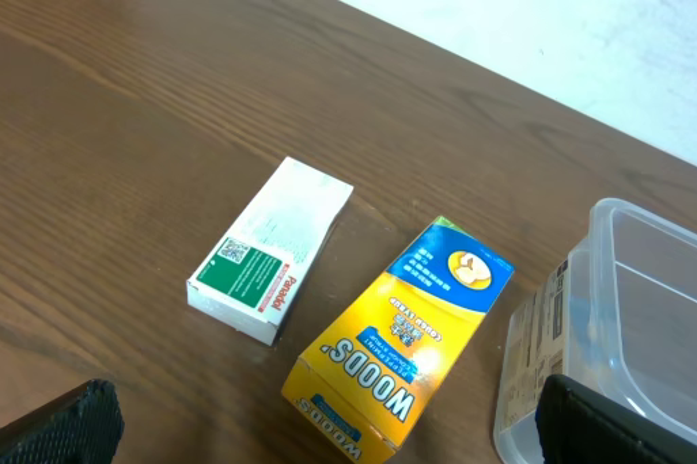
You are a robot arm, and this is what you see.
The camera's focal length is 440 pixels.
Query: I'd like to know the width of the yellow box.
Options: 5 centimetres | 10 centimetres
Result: 5 centimetres
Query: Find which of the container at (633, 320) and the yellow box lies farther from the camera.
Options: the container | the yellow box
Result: the container
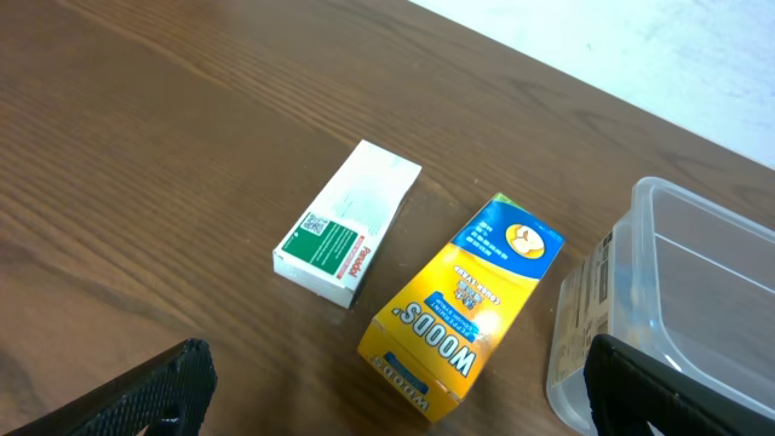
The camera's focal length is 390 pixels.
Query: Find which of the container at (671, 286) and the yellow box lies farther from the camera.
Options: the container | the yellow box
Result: the container
